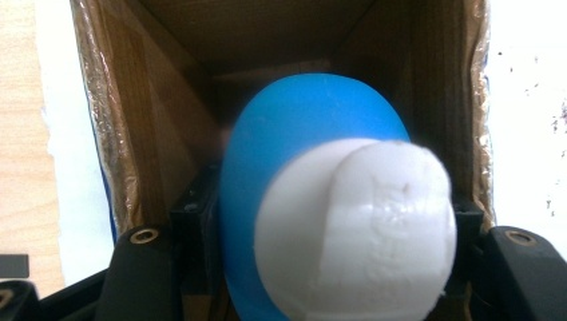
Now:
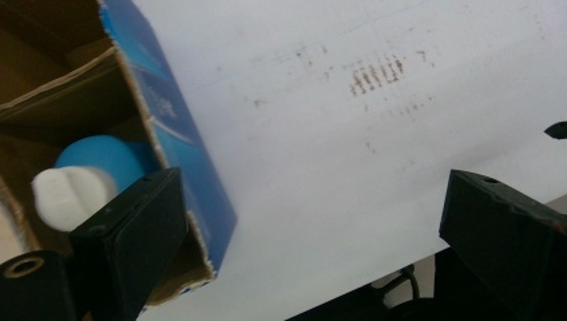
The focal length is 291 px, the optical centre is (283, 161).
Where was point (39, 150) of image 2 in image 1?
[167, 72]
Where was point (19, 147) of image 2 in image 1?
[150, 55]
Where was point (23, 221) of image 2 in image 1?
[135, 209]
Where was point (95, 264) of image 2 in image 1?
on the gripper
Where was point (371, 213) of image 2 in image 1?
hidden
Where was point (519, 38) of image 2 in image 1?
out of view
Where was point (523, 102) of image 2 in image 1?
out of view
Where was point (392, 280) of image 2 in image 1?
out of view
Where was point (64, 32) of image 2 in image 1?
out of view
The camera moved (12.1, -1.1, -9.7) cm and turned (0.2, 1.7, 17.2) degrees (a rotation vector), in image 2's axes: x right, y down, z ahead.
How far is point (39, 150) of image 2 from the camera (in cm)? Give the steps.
In image 1: (167, 72)
Lens distortion: small
Corrected for the turn = (167, 72) rotated by (-0.2, -1.7, -17.2) degrees = (136, 112)
Parallax in x = 136 - 39 = 97 px
Pixels from centre = 136 - 283 = -147 px
Depth = (focal length × move right - pixels from centre × move ahead) / parallax = (291 × 12.1 - (-147) × (-9.7)) / 97 = (3521.1 - 1425.9) / 97 = 2095.2 / 97 = 21.6 cm
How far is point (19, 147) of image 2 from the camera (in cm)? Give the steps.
In image 1: (150, 55)
Lens distortion: small
Corrected for the turn = (150, 55) rotated by (-0.2, -1.7, -17.2) degrees = (114, 100)
Parallax in x = 114 - 19 = 95 px
Pixels from centre = 114 - 283 = -169 px
Depth = (focal length × move right - pixels from centre × move ahead) / parallax = (291 × 12.1 - (-169) × (-9.7)) / 95 = (3521.1 - 1639.3) / 95 = 1881.8 / 95 = 19.8 cm
